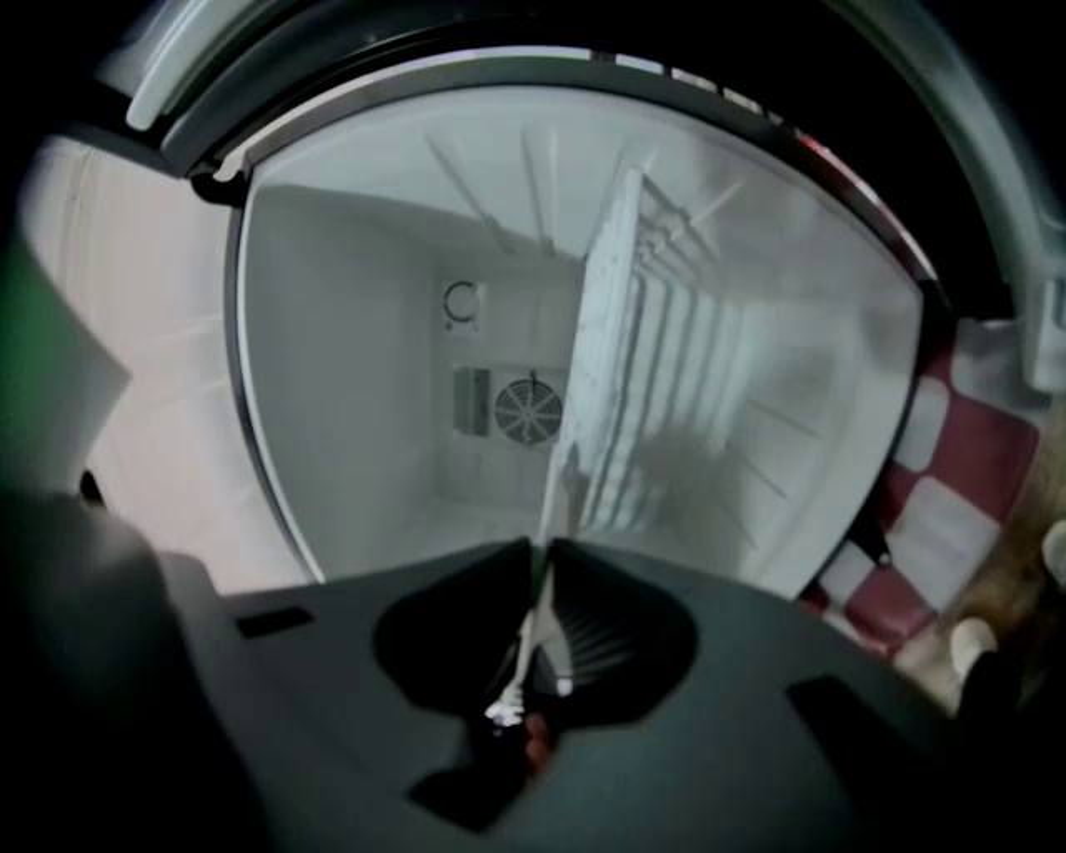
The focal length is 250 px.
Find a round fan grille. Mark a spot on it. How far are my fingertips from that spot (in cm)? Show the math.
Where the fingertips would meet: pixel (522, 539), depth: about 10.7 cm
Round fan grille: pixel (528, 412), depth: about 29.1 cm
Ahead = object depth - fingertip depth = 29.1 - 10.7 = 18.4 cm
Right of the fingertips: about -0.4 cm
Down from the fingertips: about -6.4 cm
Straight-line distance = sqrt(ahead^2 + right^2 + down^2) = sqrt(18.4^2 + (-0.4)^2 + (-6.4)^2) = 19.5 cm
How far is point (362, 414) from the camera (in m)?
0.191
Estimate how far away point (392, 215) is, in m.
0.132
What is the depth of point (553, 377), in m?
0.282
